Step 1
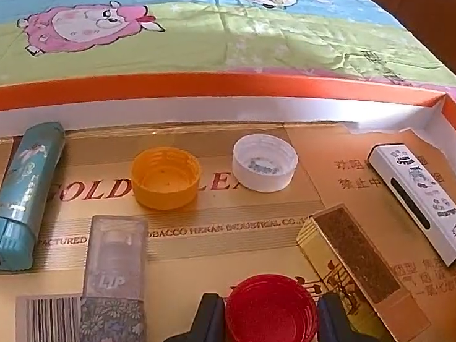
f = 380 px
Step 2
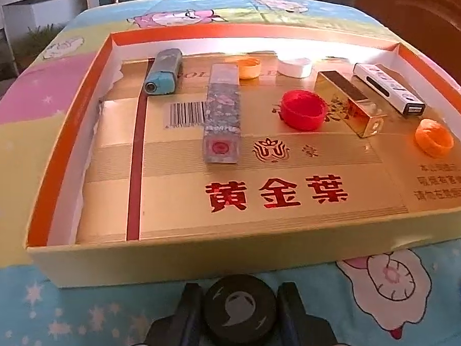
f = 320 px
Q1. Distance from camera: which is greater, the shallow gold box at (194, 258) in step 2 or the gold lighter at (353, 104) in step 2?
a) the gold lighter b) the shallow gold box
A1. a

